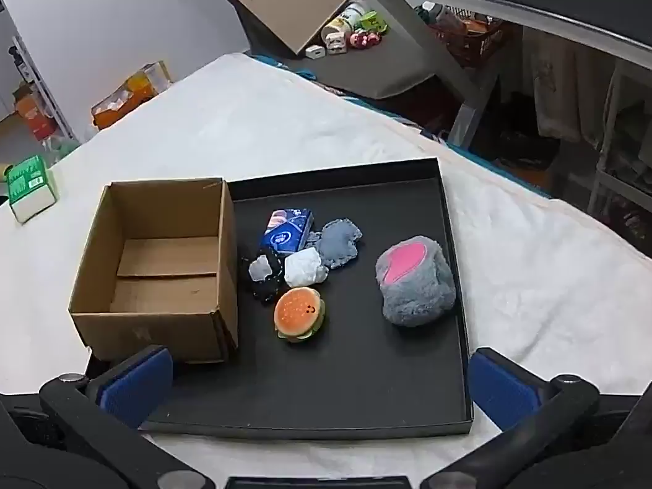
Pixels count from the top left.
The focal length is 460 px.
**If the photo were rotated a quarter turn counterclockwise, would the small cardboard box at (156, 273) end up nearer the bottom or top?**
bottom

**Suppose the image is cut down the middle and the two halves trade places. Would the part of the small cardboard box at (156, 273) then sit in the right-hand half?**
yes

